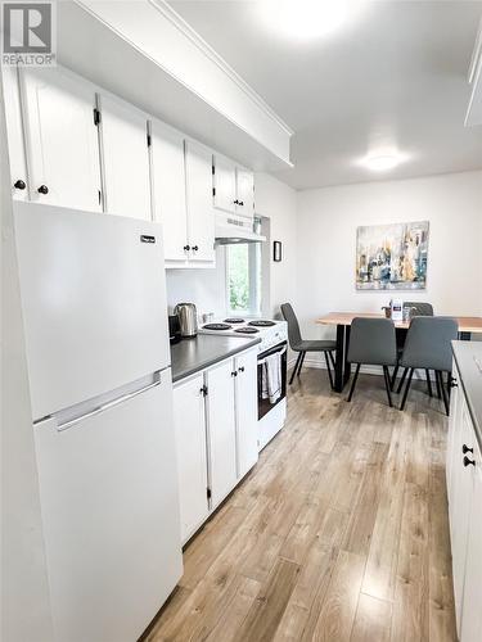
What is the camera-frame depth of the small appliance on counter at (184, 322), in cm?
257.0
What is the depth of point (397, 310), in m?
3.955
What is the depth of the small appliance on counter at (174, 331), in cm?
252.1
